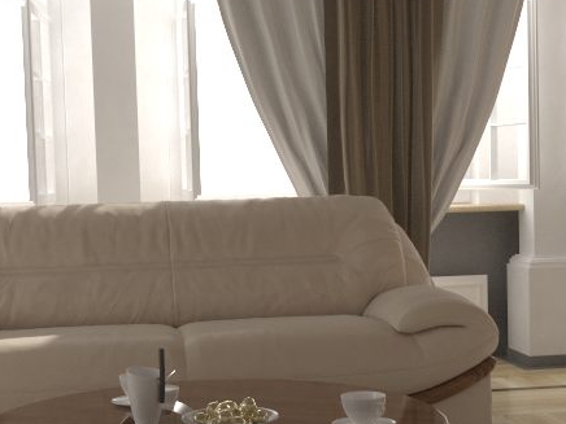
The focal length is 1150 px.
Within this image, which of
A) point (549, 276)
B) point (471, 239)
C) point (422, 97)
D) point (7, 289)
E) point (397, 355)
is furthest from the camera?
point (471, 239)

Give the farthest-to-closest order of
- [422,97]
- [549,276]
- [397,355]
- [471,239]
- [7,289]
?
[471,239], [549,276], [422,97], [7,289], [397,355]

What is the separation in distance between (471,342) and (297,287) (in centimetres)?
74

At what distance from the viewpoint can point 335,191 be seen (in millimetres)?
5099

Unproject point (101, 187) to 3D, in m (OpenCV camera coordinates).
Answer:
(-0.85, -0.11, 5.35)

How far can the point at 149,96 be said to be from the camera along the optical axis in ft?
18.8

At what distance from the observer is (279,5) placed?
202 inches

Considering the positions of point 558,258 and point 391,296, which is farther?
point 558,258

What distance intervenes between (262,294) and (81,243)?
0.70 m

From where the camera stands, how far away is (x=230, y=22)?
507 centimetres

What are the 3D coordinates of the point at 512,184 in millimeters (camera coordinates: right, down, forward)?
(1115, -131, 5660)

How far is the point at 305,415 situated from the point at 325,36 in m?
2.59

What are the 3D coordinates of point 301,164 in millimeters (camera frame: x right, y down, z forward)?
(83, -213, 5143)

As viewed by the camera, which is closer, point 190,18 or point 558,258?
point 190,18

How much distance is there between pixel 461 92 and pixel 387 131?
0.39 meters

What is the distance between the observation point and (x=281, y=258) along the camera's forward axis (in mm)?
4344

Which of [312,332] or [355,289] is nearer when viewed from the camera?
[312,332]

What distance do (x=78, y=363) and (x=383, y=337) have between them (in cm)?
101

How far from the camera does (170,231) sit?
431cm

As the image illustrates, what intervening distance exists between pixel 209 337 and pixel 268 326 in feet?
0.72

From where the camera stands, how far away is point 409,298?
3.97 m

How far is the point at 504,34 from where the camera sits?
17.2 ft

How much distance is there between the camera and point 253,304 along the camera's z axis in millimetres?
4239
